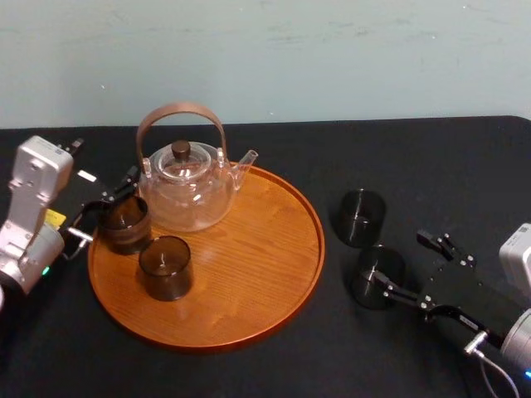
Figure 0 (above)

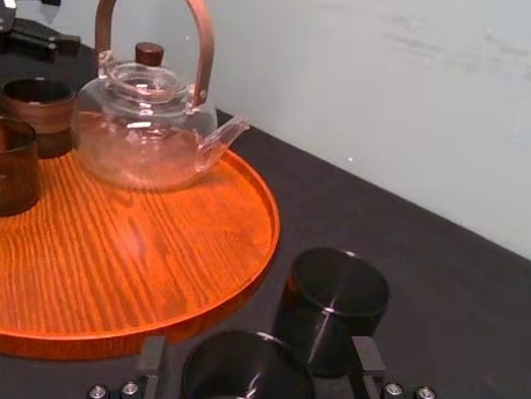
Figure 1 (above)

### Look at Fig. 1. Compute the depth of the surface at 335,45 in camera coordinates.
Approx. 0.541 m.

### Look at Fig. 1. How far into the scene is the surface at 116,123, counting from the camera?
Approx. 0.403 m.

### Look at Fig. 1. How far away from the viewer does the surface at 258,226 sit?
Approx. 0.422 m.

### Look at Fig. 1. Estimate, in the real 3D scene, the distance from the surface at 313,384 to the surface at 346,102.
Approx. 0.398 m.

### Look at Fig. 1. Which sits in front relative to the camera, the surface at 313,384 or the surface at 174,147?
The surface at 313,384.

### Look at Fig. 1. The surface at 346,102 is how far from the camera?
Approx. 0.557 m.

